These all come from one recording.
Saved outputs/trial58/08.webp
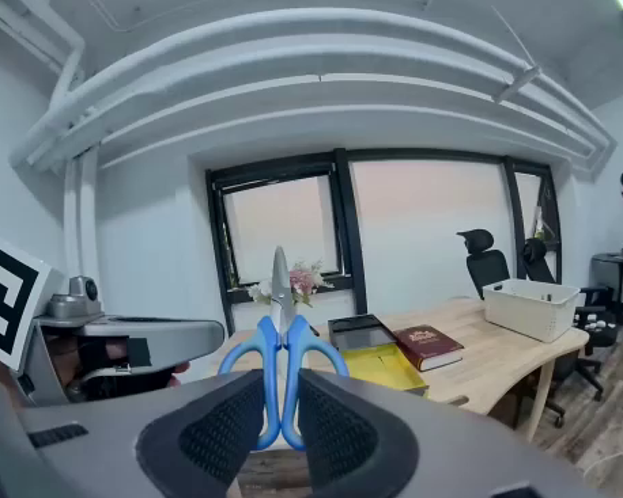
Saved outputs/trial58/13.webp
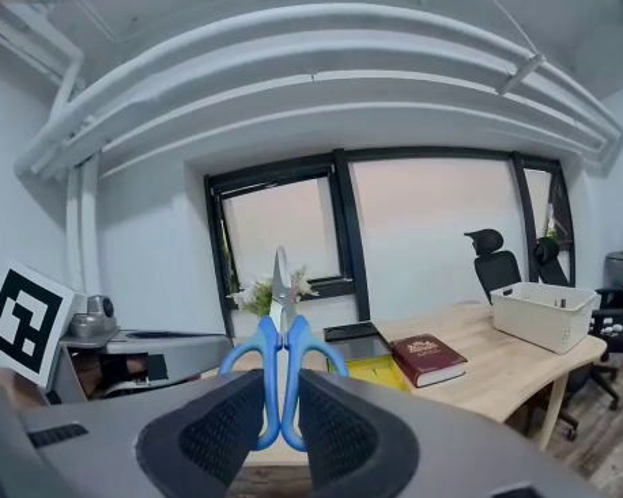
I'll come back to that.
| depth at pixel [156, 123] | 912 mm |
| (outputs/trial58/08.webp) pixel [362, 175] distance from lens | 1471 mm |
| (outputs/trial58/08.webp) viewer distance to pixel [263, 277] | 1523 mm |
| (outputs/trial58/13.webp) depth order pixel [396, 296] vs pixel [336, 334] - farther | pixel [396, 296] |
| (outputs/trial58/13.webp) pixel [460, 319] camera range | 845 mm |
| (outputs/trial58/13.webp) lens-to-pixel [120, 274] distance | 981 mm |
